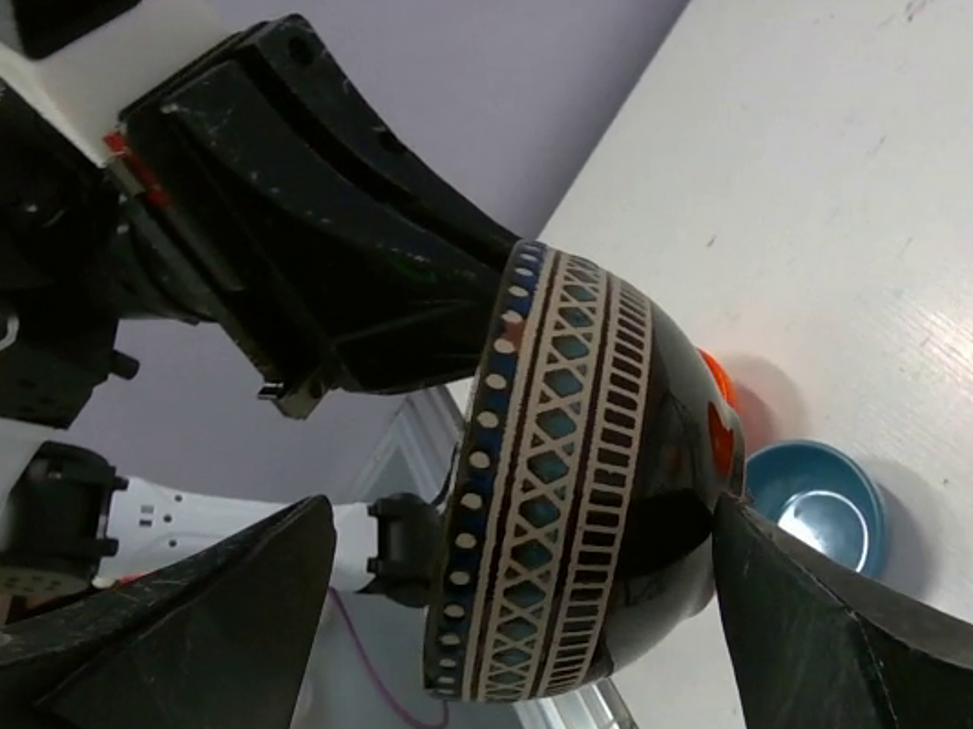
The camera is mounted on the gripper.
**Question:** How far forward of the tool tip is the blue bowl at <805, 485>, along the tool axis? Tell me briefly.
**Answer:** The approach-axis offset between the TCP and the blue bowl at <805, 485> is 19.4 cm.

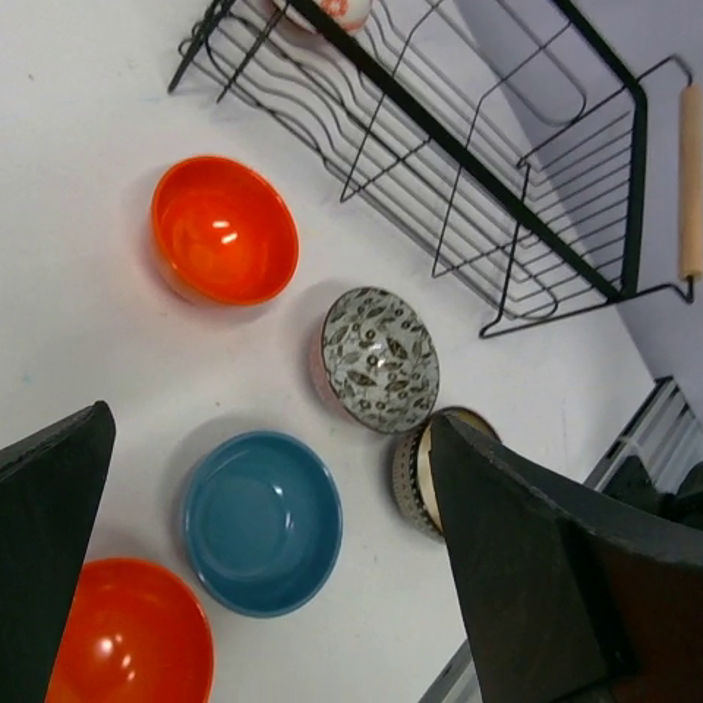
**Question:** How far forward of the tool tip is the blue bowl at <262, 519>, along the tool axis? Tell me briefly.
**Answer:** The approach-axis offset between the TCP and the blue bowl at <262, 519> is 8.7 cm.

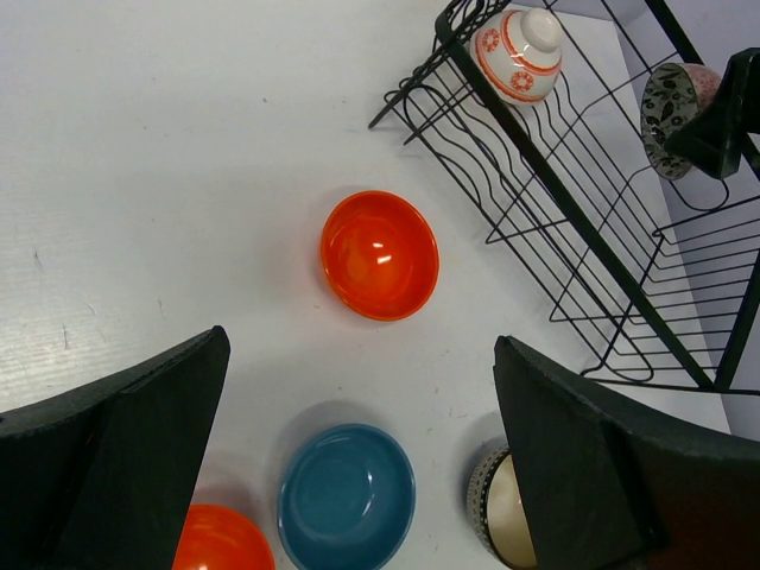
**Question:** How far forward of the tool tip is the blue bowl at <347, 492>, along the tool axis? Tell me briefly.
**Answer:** The approach-axis offset between the TCP and the blue bowl at <347, 492> is 3.5 cm.

